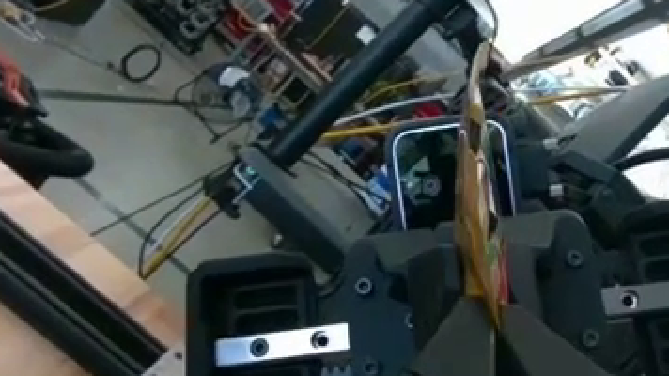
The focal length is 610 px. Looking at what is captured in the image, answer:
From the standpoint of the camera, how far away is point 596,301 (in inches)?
6.72

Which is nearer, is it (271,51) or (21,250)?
(21,250)

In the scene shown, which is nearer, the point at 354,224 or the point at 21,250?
the point at 21,250

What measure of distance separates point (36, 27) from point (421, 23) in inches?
148.00

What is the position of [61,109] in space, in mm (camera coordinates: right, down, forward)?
(-1351, -387, 3379)

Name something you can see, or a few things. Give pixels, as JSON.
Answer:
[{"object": "sachet", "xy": [482, 200]}]

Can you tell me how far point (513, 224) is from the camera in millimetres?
186

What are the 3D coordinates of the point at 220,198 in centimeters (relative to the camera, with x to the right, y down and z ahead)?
(-17.4, 1.8, 101.7)

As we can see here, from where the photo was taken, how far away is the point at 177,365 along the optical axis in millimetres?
585

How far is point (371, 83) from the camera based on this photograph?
95.3 cm

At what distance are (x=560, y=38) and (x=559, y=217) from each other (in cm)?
409.2

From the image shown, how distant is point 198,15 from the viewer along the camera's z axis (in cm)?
512.0

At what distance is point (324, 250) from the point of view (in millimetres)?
873

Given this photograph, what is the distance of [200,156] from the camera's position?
4323mm

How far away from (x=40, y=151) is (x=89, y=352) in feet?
3.57

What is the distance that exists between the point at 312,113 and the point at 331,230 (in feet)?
0.62

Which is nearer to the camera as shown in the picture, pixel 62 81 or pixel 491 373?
pixel 491 373

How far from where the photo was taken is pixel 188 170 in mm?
3965
